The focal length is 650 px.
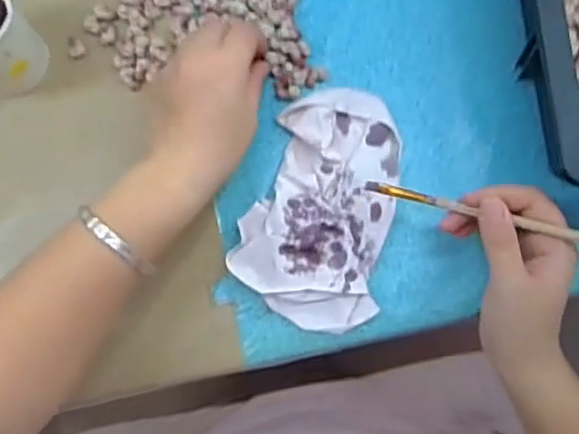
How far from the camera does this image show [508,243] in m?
0.385

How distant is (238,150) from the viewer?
16.95 inches

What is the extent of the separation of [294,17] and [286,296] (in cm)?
20.9

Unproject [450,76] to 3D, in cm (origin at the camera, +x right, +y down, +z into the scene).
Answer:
(12.0, -10.5, 47.9)

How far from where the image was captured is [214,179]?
1.388 feet

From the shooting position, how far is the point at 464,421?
562mm

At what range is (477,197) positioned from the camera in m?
0.395

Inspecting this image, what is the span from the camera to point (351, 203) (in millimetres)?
460

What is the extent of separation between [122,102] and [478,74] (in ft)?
0.870

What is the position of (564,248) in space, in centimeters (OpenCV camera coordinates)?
(16.6, 1.9, 38.6)

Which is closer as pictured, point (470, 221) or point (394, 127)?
point (470, 221)

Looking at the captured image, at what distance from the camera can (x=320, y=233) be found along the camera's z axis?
1.500 ft

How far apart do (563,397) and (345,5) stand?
31.8 centimetres

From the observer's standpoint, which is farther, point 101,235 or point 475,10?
point 475,10

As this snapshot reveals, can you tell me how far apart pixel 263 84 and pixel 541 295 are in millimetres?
245

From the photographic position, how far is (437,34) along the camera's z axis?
1.587 ft

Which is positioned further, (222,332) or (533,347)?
(222,332)

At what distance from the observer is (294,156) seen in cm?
47.5

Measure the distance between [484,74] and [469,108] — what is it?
27 mm

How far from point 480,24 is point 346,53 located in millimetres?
102

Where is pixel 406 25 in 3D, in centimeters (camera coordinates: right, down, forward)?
(8.8, -14.5, 48.9)
